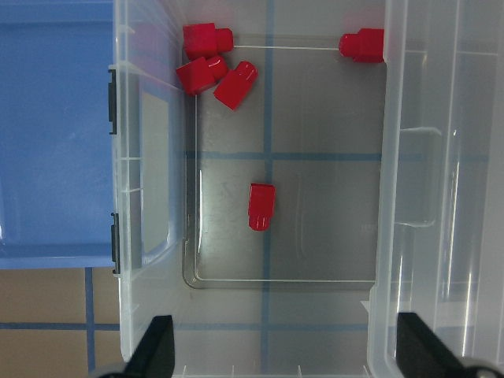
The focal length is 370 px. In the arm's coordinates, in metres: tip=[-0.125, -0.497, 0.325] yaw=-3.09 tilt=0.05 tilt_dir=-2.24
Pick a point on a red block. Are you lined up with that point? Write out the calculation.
Red block: pixel (261, 201)
Where the gripper would land: (258, 220)
Error right in the picture ≈ 0.004 m
Error up in the picture ≈ 0.024 m
Picture right, in the arm's axes = (cos(yaw), sin(yaw)) = (cos(-3.09), sin(-3.09)) = (-0.999, -0.052)
Picture up, in the arm's axes = (-sin(yaw), cos(yaw)) = (0.052, -0.999)
Move = error right * picture right + error up * picture up = 0.004 * (-0.999, -0.052) + 0.024 * (0.052, -0.999) = (-0.003, -0.024) m
Target = tip + move = (-0.125, -0.497) + (-0.003, -0.024) = (-0.128, -0.521) m
Length of the move = sqrt((-0.003)^2 + (-0.024)^2) = 0.024 m
Lined up (within 0.02 m)? 0.024 >= 0.02, so no
